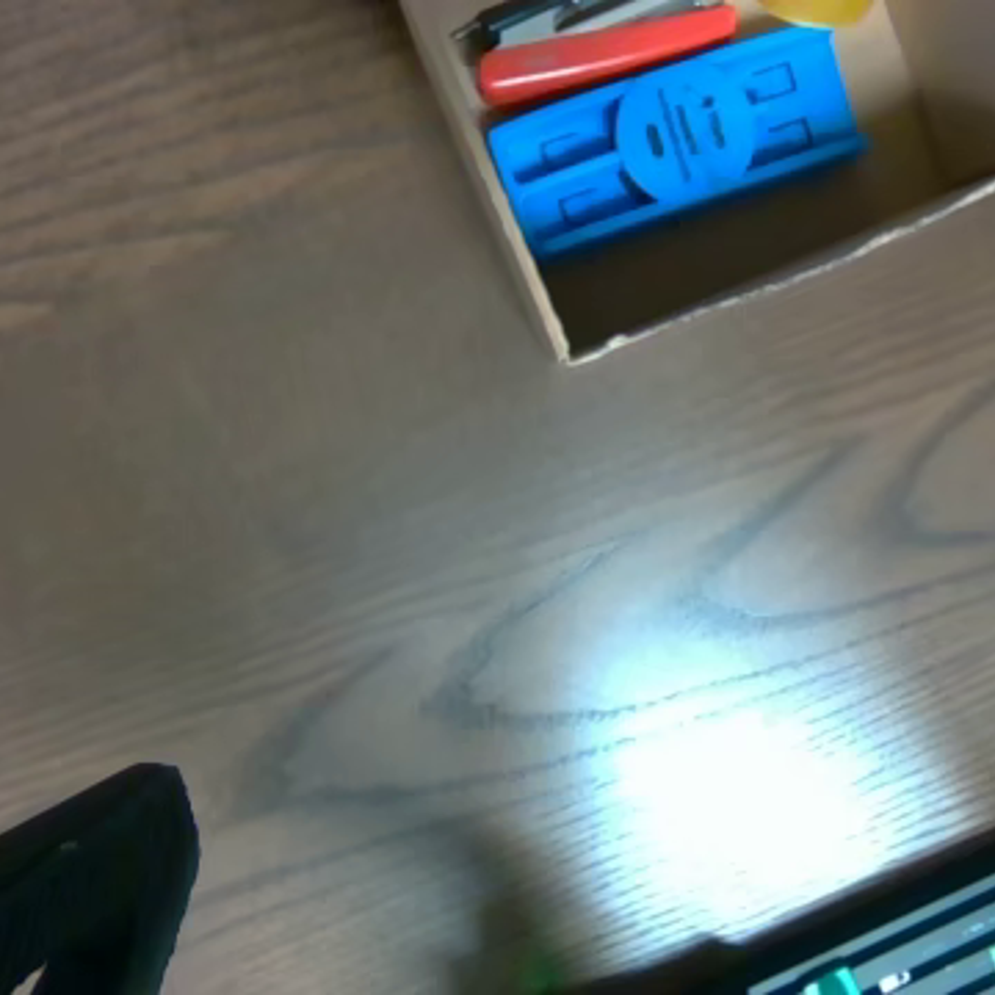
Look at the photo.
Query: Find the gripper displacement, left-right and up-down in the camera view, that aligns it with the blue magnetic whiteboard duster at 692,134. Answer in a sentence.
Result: The move is 3.6 cm to the right and 4.7 cm up.
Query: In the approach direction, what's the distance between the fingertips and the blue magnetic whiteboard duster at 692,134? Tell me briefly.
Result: 29.6 cm forward.
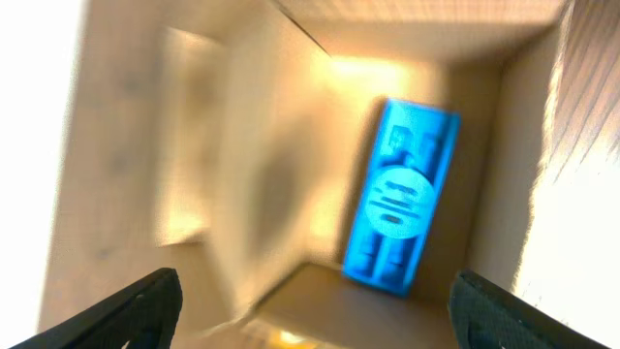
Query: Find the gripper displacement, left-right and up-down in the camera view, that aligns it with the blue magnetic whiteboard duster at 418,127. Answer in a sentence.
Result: The move is 8.1 cm to the right and 0.0 cm up.
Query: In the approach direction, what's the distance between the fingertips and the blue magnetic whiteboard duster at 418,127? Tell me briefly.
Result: 15.7 cm forward.
